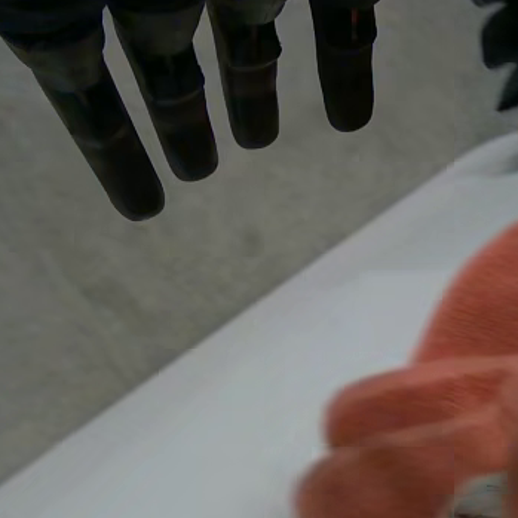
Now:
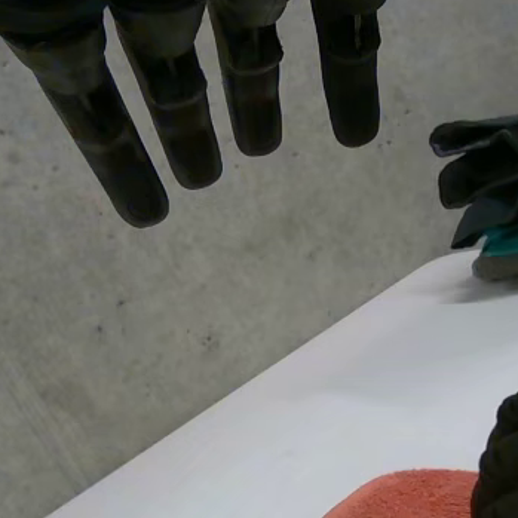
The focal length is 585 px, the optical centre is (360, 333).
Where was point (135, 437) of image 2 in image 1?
[182, 335]
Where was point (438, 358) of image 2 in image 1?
[488, 225]
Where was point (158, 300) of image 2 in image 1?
[193, 195]
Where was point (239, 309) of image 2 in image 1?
[278, 204]
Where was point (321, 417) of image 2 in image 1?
[365, 293]
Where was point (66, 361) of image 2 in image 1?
[105, 259]
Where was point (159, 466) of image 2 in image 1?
[205, 359]
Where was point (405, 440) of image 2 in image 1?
hidden
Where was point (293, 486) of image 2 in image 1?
[336, 353]
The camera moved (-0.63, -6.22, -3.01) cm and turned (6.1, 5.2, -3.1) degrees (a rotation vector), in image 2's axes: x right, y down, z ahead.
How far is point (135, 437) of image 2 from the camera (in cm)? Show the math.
Match in image 1: (182, 335)
Lens distortion: small
Corrected for the turn = (182, 335) rotated by (-6.1, -5.2, 3.1) degrees = (119, 387)
Disparity in y = 387 − 437 = -50 px
Pixels from centre = 387 − 333 = 54 px
Depth = (focal length × move down − pixels from centre × move ahead) / disparity = (585 × (-6.22) − 54 × (-3.01)) / (-50) = (-3638.7 − (-162.54)) / (-50) = -3476.16 / (-50) = 69.5 cm
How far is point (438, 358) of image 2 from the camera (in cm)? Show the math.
Match in image 1: (488, 225)
Lens distortion: small
Corrected for the turn = (488, 225) rotated by (-6.1, -5.2, 3.1) degrees = (436, 295)
Disparity in y = 295 − 358 = -63 px
Pixels from centre = 295 − 333 = -38 px
Depth = (focal length × move down − pixels from centre × move ahead) / disparity = (585 × (-6.22) − (-38) × (-3.01)) / (-63) = (-3638.7 − 114.38) / (-63) = -3753.08 / (-63) = 59.6 cm
